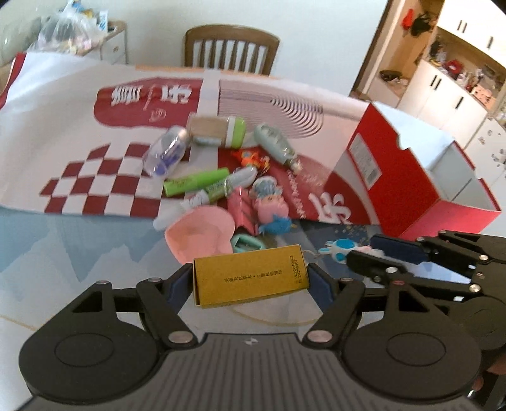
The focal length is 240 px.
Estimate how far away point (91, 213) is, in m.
0.231
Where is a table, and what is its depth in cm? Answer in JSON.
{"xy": [79, 253], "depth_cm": 20.5}
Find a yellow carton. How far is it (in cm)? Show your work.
Pixel: (250, 281)
Opposite edges: (246, 252), (253, 301)
Apparent size = sqrt((253 - 246)^2 + (301 - 252)^2) = 49 px
Actual size: about 2.9 cm
Depth = focal length * actual size / apparent size = 240 * 2.9 / 49 = 14.2 cm
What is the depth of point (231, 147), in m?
0.328
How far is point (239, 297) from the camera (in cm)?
12.6
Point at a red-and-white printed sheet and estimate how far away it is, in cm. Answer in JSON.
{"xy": [95, 171], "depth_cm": 26.8}
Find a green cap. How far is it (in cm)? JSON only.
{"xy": [238, 132], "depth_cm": 31.4}
